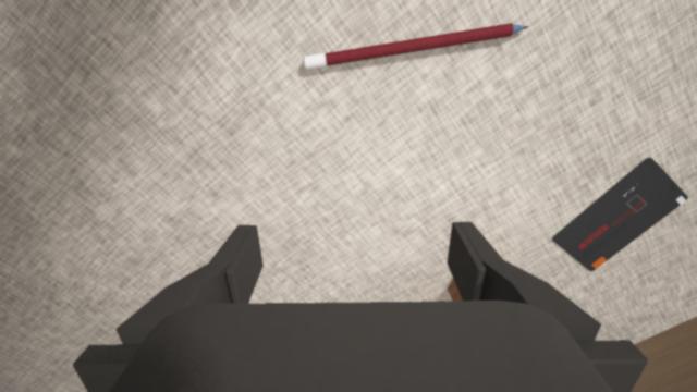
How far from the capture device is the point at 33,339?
0.29 metres

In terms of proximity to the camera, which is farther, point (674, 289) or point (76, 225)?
point (674, 289)

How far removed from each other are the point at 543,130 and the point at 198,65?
22.8cm

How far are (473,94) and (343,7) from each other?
3.80 inches

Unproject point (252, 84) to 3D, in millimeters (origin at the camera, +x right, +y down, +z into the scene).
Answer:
(-61, -71, 204)

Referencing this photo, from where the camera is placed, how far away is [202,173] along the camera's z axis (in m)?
0.23

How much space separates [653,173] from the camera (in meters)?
0.23

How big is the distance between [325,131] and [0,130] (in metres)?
0.21

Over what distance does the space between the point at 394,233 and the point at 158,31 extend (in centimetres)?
20.4

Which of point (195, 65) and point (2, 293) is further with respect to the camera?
point (2, 293)

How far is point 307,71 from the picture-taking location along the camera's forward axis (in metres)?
0.20

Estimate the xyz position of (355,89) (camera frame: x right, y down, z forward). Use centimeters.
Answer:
(0.5, -6.8, 20.6)

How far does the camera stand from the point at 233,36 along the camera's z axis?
0.19 meters

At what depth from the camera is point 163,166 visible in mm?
226

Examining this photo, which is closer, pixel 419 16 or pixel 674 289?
pixel 419 16

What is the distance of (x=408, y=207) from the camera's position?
24.2cm

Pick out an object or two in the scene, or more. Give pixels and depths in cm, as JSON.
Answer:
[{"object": "pen", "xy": [412, 45], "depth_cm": 18.9}, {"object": "card", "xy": [621, 215], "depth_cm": 24.6}]

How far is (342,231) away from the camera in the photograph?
25.0 centimetres
